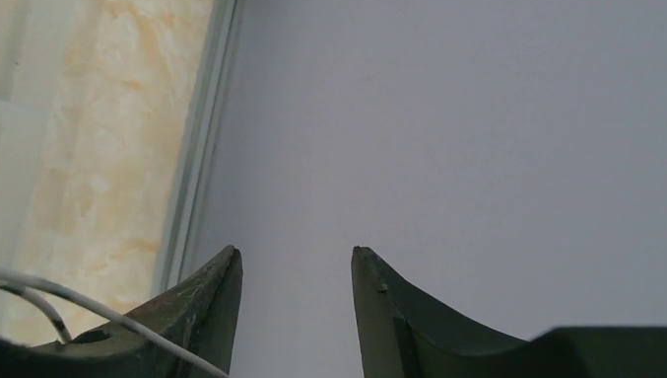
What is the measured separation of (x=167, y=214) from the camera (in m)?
0.367

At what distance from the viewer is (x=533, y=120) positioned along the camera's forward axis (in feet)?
1.038

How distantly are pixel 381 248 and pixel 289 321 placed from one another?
0.105m

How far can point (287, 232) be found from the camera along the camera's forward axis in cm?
39.5

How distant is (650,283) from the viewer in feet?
0.853

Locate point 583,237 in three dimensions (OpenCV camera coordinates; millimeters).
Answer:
(161, 31, 282)

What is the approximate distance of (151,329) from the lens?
0.074 metres

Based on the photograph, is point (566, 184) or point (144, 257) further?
point (144, 257)

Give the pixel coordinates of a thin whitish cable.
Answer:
(39, 288)

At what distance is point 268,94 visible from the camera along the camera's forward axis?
45.3 cm

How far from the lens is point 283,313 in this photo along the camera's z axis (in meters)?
0.375

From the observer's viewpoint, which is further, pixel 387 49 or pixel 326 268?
pixel 387 49

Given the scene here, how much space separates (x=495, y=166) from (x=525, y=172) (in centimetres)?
2.1

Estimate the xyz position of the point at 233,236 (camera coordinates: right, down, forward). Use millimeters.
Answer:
(-101, 48, 424)

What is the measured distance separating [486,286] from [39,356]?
0.988 ft

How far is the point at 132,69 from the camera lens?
33.5cm

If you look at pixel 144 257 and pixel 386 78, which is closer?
pixel 144 257

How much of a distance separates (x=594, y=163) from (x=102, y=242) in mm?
354
